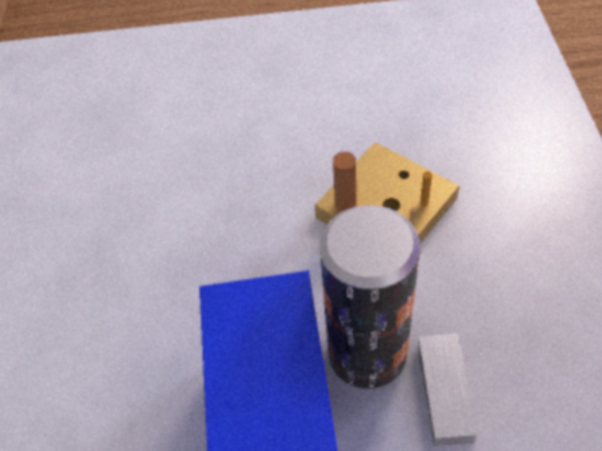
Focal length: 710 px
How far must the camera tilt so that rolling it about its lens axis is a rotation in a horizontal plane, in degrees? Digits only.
37
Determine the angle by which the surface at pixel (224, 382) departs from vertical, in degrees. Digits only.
90
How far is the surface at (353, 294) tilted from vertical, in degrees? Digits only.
0
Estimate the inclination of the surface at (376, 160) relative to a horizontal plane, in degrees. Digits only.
0
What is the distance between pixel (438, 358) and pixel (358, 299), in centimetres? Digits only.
11.7
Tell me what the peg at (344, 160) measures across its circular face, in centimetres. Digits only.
1.7
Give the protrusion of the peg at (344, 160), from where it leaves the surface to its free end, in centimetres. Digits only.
5.1
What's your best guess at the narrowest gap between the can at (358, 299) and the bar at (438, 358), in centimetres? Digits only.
0.8
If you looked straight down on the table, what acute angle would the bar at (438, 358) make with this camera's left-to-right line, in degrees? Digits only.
87
